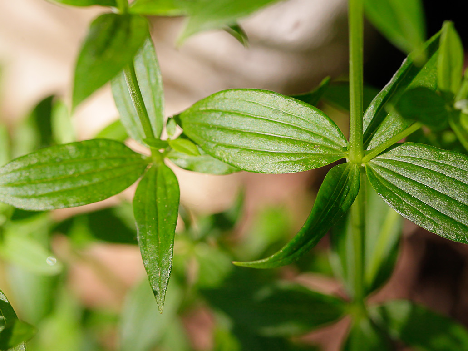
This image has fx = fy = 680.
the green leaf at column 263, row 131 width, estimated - 1.8 cm
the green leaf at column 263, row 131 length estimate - 3.8 cm
